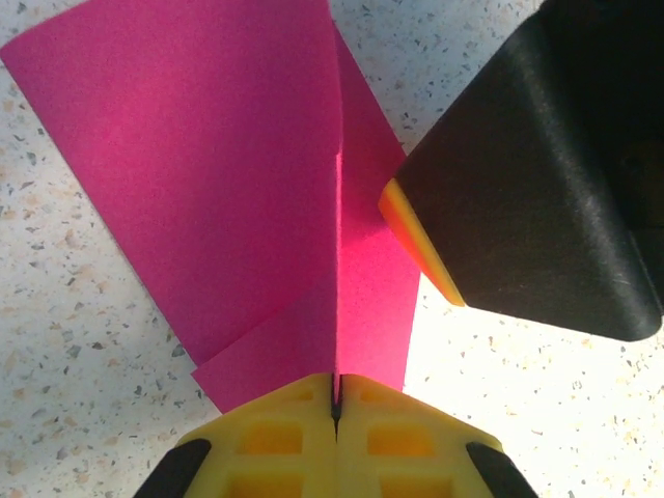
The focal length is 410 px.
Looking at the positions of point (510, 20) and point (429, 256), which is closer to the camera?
point (429, 256)

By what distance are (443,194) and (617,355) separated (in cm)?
14.0

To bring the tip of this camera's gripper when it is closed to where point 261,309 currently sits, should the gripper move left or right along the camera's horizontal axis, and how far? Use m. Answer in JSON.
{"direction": "left", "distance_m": 0.022}

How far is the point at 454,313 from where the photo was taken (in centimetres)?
14.4

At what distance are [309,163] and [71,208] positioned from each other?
0.070m

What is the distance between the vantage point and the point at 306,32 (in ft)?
0.440

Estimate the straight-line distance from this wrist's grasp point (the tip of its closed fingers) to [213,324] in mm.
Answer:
46

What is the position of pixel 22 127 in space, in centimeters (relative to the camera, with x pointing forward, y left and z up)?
(10.8, 8.4, 3.3)

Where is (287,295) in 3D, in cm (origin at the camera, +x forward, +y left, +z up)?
(12.5, 1.4, -1.4)

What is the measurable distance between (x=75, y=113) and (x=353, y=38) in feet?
0.298

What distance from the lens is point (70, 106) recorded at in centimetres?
11.1

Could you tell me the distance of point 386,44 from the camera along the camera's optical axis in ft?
0.470

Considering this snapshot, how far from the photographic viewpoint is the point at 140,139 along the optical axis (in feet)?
0.382

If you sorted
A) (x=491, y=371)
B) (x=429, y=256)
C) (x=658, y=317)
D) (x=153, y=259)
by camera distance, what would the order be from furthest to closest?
(x=491, y=371) > (x=153, y=259) > (x=429, y=256) > (x=658, y=317)

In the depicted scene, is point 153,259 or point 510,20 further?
point 510,20

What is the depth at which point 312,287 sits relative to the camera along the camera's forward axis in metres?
0.127

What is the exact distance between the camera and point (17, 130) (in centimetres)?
10.7

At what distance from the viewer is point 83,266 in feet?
0.361

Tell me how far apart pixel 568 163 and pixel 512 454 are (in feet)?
0.416

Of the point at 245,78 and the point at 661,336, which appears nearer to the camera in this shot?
the point at 245,78

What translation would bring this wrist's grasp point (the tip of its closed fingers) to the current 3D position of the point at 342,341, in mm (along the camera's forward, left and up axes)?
(36, -2, 4)

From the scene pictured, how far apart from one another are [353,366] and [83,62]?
4.74 inches

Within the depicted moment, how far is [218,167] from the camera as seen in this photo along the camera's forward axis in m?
0.123

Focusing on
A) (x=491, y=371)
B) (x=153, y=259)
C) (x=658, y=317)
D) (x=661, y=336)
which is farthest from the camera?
(x=661, y=336)

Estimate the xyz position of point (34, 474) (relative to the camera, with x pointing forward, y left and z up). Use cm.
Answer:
(10.4, 7.7, -5.9)

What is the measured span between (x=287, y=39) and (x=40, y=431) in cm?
13.5

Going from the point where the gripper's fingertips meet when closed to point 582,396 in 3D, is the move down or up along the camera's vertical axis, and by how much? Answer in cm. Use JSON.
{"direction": "down", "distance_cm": 2.5}
